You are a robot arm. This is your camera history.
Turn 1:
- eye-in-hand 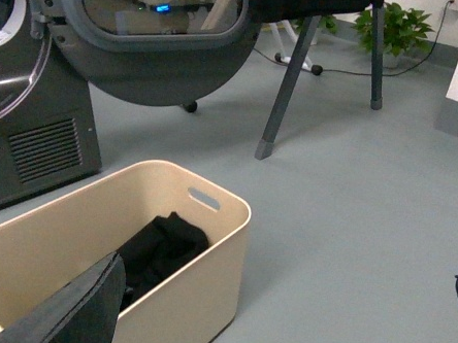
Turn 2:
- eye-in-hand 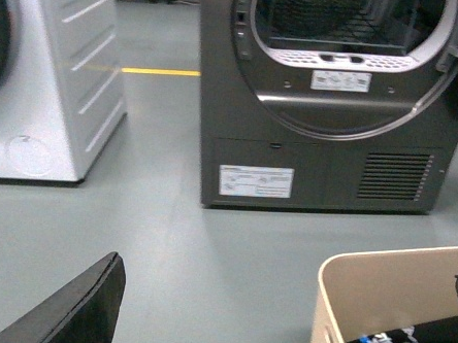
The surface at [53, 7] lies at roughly 0.946 m from the camera.
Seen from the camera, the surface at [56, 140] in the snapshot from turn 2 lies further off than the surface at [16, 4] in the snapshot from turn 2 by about 0.150 m.
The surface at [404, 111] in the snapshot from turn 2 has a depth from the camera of 0.932 m.
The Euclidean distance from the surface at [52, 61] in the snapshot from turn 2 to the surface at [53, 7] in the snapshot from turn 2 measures 0.115 m.
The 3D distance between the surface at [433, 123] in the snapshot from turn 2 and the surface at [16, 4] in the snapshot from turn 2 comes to 0.942 m.
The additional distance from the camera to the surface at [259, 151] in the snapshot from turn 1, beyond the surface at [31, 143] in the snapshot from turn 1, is 0.342 m.
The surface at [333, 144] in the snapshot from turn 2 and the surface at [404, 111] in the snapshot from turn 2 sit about 0.177 m from each other.
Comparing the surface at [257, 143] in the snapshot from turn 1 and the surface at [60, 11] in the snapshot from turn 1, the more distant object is the surface at [257, 143] in the snapshot from turn 1.
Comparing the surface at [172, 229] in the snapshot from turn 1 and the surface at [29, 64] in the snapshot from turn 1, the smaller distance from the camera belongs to the surface at [172, 229] in the snapshot from turn 1.
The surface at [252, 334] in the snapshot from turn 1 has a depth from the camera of 0.740 m.
